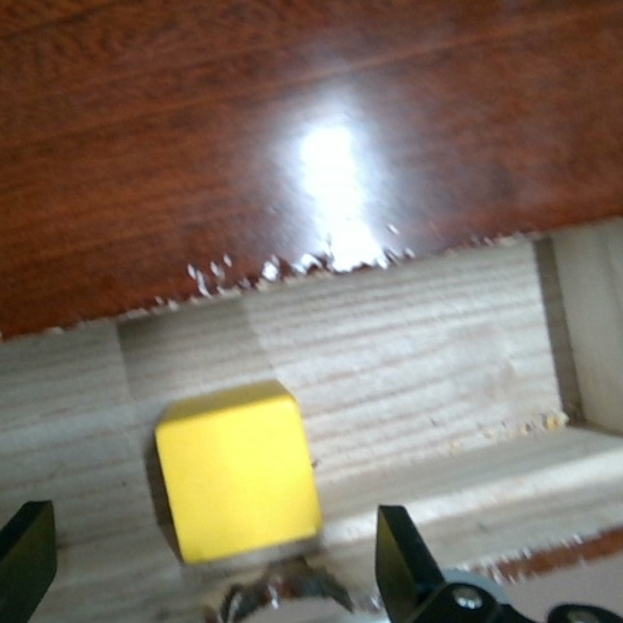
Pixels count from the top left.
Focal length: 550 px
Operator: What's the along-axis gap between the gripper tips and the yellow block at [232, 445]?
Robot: About 2.6 cm
